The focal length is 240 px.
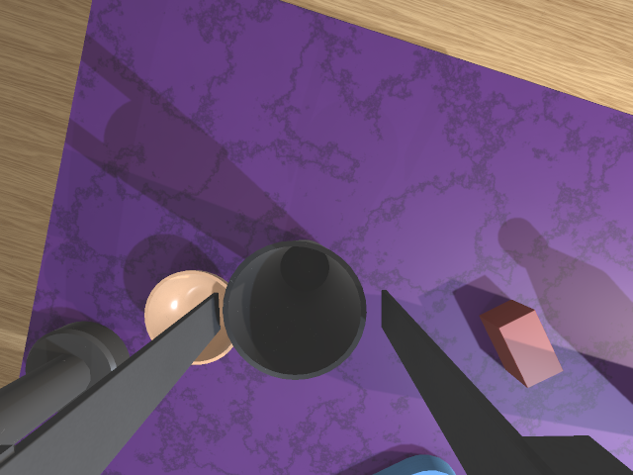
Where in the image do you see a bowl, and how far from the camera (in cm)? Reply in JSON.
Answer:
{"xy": [181, 301], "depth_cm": 24.4}

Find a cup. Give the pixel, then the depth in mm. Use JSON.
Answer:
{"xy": [294, 310], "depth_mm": 205}

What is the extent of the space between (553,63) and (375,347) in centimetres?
133.6

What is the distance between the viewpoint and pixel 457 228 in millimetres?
241

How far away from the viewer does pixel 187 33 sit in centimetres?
22.5

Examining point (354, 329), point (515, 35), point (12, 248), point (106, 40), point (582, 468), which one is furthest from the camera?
point (12, 248)

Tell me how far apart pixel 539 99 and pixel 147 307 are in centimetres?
40.9

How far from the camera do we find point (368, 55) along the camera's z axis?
0.742 ft

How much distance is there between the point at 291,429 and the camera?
0.863 feet

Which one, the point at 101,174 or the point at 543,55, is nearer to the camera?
the point at 101,174

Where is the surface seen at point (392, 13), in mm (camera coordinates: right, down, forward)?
(285, -843, 917)

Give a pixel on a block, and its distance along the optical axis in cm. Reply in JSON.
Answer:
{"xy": [521, 342], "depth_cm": 22.4}

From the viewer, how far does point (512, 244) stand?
0.243 meters

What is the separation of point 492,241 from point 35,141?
1528 mm

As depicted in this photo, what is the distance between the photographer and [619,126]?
0.760 feet

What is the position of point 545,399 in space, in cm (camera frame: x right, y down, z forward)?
(24.3, 17.2, 25.9)

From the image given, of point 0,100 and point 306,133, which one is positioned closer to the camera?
point 306,133

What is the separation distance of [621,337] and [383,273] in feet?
0.844

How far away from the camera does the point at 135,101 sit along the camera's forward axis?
0.231 m

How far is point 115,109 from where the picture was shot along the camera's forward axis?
231mm
